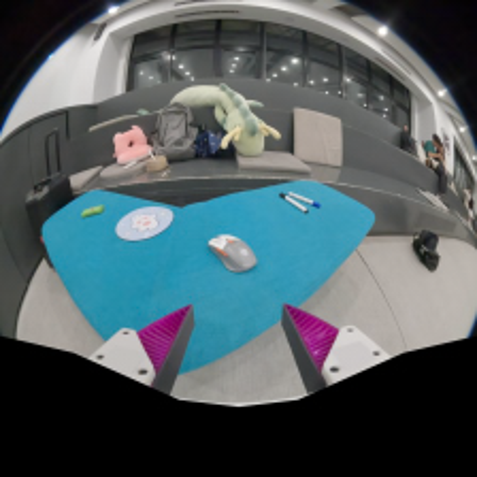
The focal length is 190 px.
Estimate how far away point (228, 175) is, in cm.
94.4
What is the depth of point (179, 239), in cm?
47.7
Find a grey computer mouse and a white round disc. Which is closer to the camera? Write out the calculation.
Grey computer mouse: pixel (231, 252), depth ≈ 39.5 cm
White round disc: pixel (143, 222), depth ≈ 53.8 cm
Compare the depths: 39.5 < 53.8
Answer: grey computer mouse
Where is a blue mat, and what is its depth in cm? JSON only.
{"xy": [192, 267], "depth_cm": 39.9}
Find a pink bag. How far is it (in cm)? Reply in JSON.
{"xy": [133, 145], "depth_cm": 115.7}
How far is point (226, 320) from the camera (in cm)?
30.2
